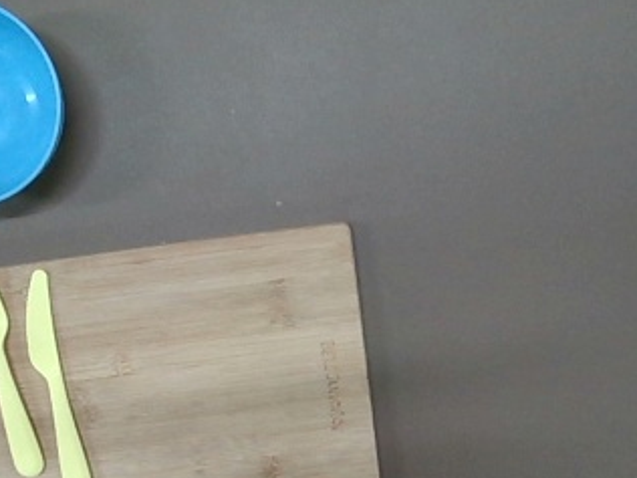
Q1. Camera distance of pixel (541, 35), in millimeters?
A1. Pixel (541, 35) lies at roughly 576 mm from the camera.

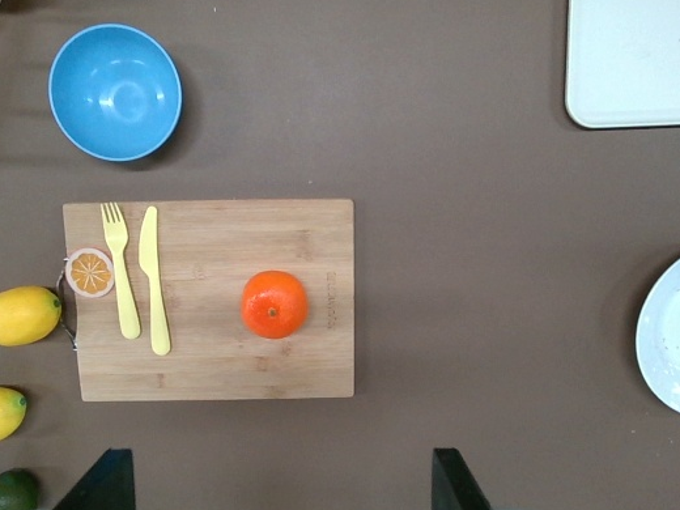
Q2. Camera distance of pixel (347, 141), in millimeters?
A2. Pixel (347, 141) lies at roughly 582 mm from the camera.

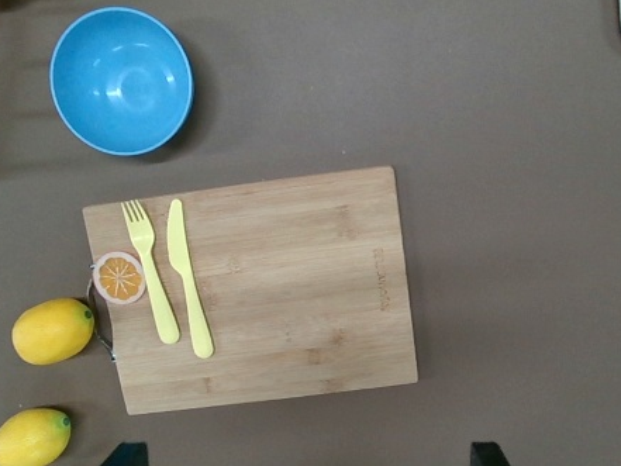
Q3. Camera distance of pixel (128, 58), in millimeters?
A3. Pixel (128, 58) lies at roughly 559 mm from the camera.

